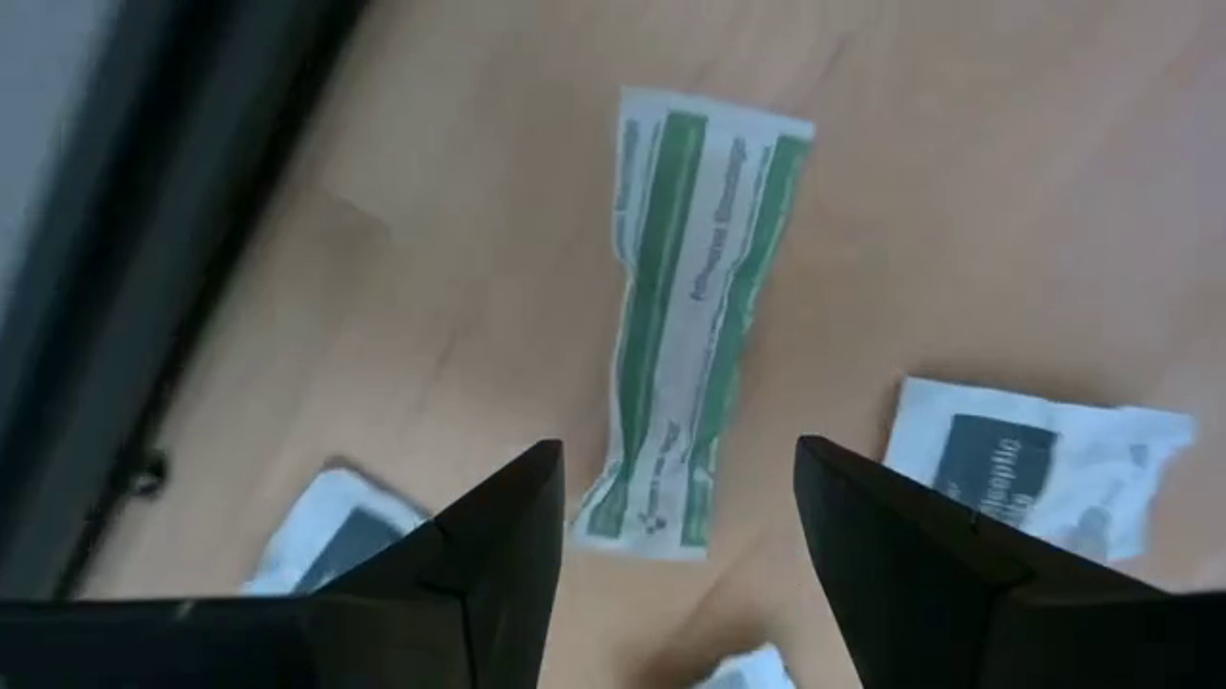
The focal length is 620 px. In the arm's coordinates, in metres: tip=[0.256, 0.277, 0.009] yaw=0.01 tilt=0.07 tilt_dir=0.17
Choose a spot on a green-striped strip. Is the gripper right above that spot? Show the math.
Green-striped strip: pixel (694, 314)
Where the gripper would land: (667, 433)
Error right in the picture ≈ 0.004 m
Error up in the picture ≈ 0.024 m
Picture right, in the arm's axes = (cos(yaw), sin(yaw)) = (cos(0.01), sin(0.01)) = (1.000, 0.010)
Picture up, in the arm's axes = (-sin(yaw), cos(yaw)) = (-0.010, 1.000)
Move = error right × picture right + error up × picture up = 0.004 × (1.000, 0.010) + 0.024 × (-0.010, 1.000) = (0.004, 0.024) m
New position = tip + move = (0.256, 0.277) + (0.004, 0.024) = (0.260, 0.301) m
Length of the move = √(0.004² + 0.024²) = 0.024 m
Lined up (within 0.02 m)? 0.024 ≥ 0.02, so no
